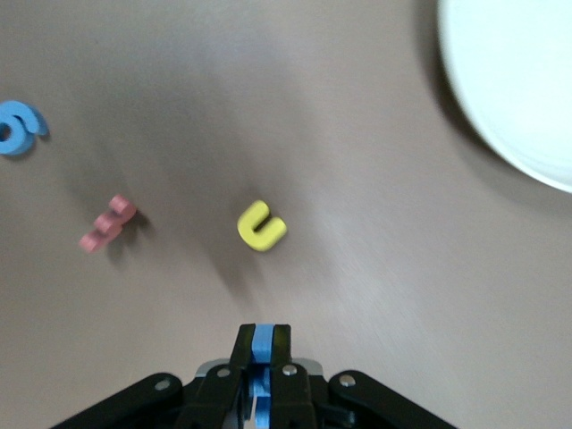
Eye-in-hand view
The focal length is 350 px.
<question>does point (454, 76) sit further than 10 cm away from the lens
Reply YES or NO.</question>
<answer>YES</answer>
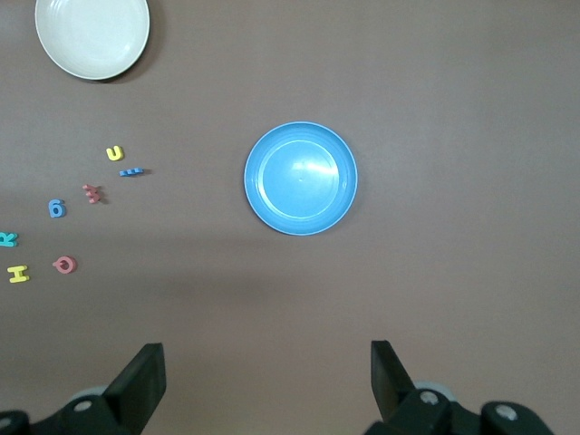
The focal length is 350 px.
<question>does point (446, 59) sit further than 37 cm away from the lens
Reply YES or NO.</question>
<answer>YES</answer>
